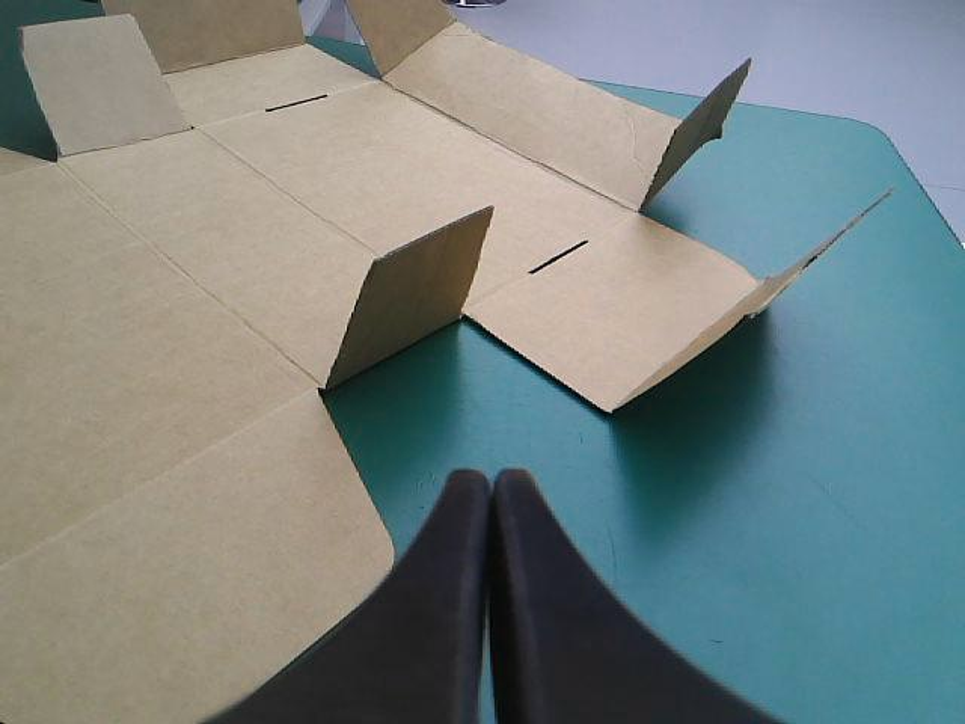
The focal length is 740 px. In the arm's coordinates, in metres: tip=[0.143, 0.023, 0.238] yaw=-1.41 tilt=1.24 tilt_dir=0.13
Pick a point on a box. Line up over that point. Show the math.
Box: pixel (198, 364)
Spot straight below the gripper: below the picture
Offset right in the picture ≈ -0.121 m
Offset up in the picture ≈ 0.188 m
Picture right, in the arm's axes = (cos(yaw), sin(yaw)) = (cos(-1.41), sin(-1.41)) = (0.160, -0.987)
Picture up, in the arm's axes = (-sin(yaw), cos(yaw)) = (0.987, 0.160)
Move = offset right × picture right + offset up × picture up = -0.121 × (0.160, -0.987) + 0.188 × (0.987, 0.160) = (0.166, 0.150) m
Goal = tip + move = (0.143, 0.023) + (0.166, 0.150) = (0.309, 0.173) m
Distance to move = √(0.166² + 0.150²) = 0.224 m
Lined up to begin with (within 0.02 m)? 0.224 ≥ 0.02, so no
